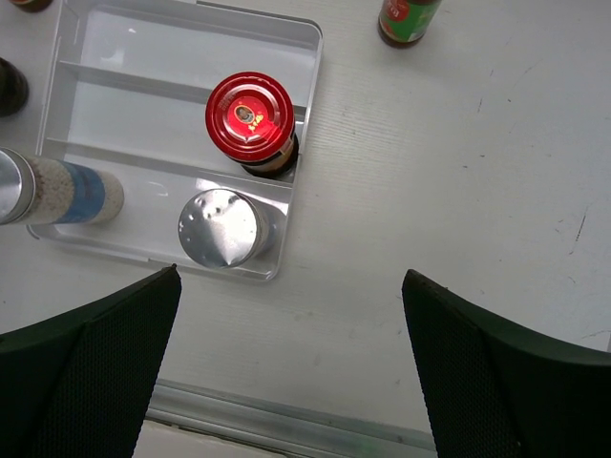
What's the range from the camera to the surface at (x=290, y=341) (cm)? 41.9
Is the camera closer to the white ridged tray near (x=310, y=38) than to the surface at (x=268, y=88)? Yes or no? no
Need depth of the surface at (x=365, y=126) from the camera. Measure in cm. 41.3
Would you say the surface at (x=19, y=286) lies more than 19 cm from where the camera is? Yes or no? yes
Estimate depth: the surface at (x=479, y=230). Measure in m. 0.410
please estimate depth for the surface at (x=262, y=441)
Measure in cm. 42.5
